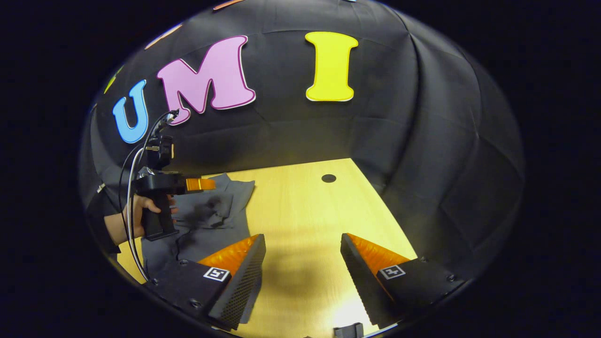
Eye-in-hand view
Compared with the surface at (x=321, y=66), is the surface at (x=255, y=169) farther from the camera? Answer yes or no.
yes
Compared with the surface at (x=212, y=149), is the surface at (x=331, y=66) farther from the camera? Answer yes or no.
no
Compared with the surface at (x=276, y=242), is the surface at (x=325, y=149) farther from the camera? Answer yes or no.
yes
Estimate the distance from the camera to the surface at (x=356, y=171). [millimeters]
555 millimetres
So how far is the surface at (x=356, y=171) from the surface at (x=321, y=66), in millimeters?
438 millimetres
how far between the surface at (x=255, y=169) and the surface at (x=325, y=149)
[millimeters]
320 millimetres
